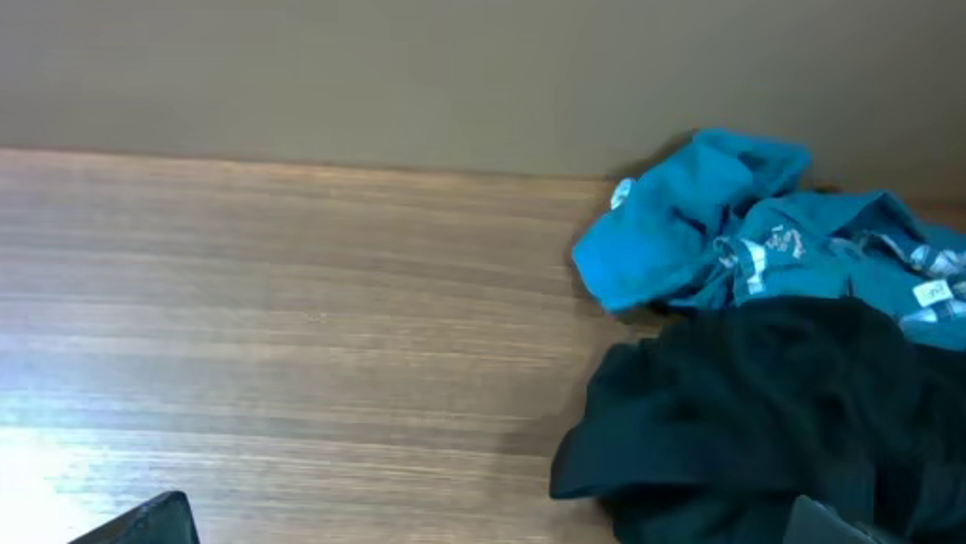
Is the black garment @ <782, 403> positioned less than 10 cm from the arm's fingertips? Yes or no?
no

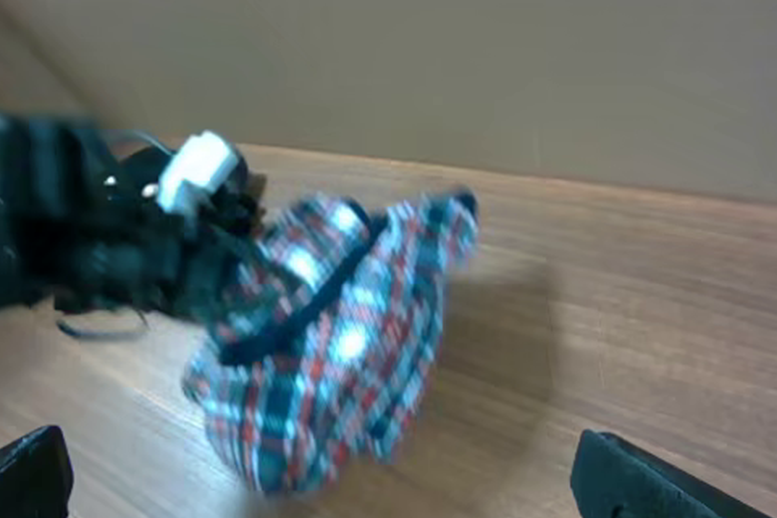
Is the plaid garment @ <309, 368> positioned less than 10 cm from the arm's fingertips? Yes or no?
no

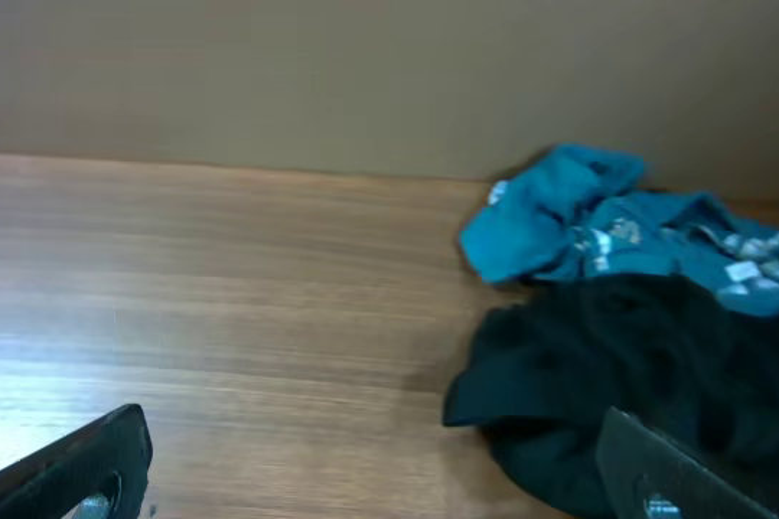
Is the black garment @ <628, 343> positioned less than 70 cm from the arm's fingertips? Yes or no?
yes

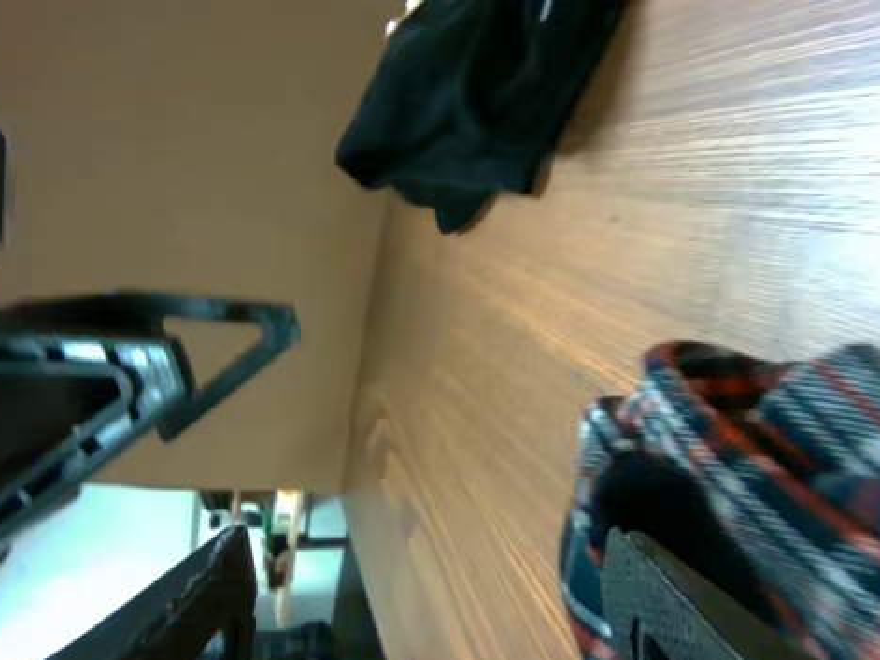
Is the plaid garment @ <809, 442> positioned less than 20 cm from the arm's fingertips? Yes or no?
yes

